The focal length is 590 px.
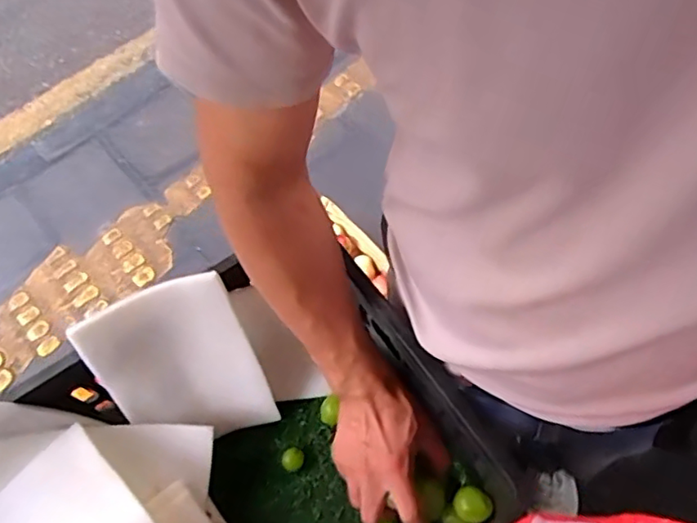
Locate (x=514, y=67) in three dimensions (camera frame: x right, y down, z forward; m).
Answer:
(0.065, -0.076, 0.228)

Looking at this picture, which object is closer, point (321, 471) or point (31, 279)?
point (321, 471)

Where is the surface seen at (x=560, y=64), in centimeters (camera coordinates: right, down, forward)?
(8.1, -7.5, 22.3)

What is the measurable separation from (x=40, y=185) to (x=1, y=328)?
43.4 centimetres

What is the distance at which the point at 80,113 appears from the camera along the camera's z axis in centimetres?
205.6

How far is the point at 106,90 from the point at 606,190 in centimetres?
216.2

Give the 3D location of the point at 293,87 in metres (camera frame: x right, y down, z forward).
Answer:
(-0.031, -0.100, 0.339)

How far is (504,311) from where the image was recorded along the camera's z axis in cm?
37.2

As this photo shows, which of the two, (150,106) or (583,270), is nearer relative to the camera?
(583,270)

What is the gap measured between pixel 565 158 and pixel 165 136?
1745 millimetres

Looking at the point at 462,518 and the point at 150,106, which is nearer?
the point at 462,518

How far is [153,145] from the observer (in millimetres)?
1821

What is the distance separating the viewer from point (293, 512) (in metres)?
0.596

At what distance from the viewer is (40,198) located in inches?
69.12

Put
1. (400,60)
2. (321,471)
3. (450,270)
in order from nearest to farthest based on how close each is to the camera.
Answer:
1. (400,60)
2. (450,270)
3. (321,471)

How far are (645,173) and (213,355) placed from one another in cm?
44.9

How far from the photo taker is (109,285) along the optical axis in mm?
1641

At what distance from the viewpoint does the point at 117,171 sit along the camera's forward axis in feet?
6.472

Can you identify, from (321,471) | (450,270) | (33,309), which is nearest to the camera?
(450,270)

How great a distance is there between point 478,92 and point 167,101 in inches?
72.65

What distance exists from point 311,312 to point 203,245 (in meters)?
1.183

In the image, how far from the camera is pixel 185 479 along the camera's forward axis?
56.8 centimetres

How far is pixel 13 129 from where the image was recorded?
2094mm
